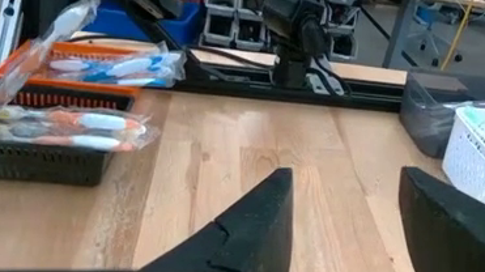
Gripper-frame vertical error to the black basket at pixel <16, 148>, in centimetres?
Go 10.7 centimetres down.
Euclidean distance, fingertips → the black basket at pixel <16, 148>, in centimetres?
That's about 37.8 centimetres.
